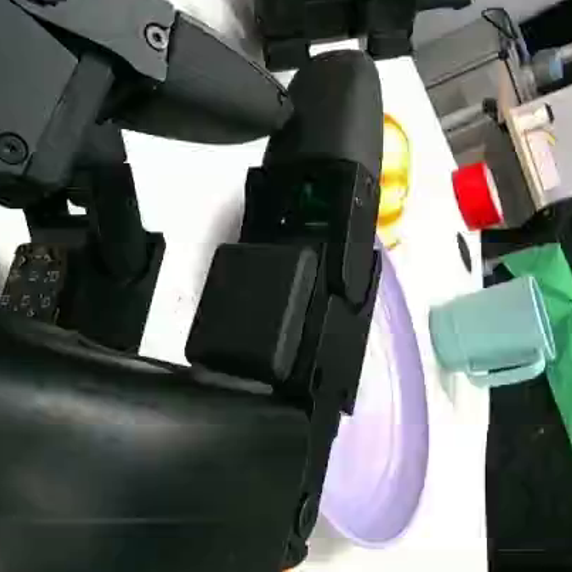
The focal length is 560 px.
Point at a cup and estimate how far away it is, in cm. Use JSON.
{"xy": [491, 334], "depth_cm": 48.9}
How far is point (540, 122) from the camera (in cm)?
195.7
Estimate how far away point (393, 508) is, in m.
0.300
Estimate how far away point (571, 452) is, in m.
0.857
